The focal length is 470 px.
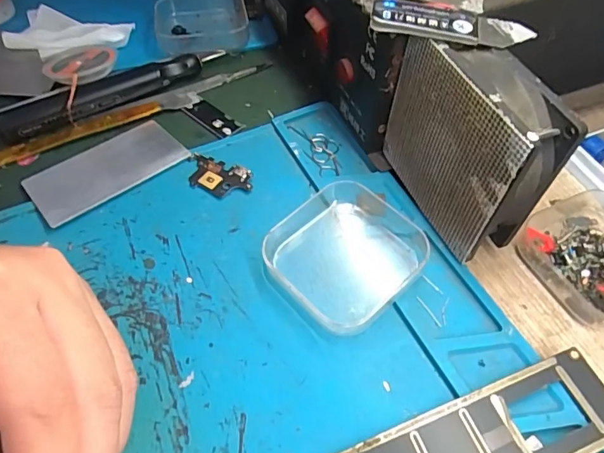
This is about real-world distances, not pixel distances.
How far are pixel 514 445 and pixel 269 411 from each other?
0.094 m

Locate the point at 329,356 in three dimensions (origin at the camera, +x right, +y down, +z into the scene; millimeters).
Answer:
(12, 56, 206)

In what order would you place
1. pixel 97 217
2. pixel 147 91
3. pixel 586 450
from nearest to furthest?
1. pixel 586 450
2. pixel 97 217
3. pixel 147 91

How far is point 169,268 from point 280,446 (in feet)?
0.315

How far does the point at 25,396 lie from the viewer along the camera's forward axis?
136mm

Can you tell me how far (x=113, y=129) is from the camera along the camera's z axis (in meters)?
0.286

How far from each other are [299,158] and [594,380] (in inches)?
6.93

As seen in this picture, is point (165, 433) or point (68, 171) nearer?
point (165, 433)

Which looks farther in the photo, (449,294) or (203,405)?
(449,294)

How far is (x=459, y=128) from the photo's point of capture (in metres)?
0.191

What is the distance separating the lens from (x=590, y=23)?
248mm

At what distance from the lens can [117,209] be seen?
25.2 cm

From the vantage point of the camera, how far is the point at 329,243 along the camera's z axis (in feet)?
0.777

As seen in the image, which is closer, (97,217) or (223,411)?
(223,411)

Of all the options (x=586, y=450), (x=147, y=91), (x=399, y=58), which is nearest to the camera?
(x=586, y=450)

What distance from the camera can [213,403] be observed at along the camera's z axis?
0.638 ft

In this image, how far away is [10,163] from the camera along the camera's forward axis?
27.3cm

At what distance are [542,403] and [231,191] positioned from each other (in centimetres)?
17.5

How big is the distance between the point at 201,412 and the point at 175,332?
3.7cm

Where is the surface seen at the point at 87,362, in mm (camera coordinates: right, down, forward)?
(-69, 44, 156)

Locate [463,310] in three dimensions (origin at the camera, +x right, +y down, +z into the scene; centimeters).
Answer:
(7.4, 3.8, 21.6)

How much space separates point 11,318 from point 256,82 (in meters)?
0.221

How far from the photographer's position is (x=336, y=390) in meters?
0.198
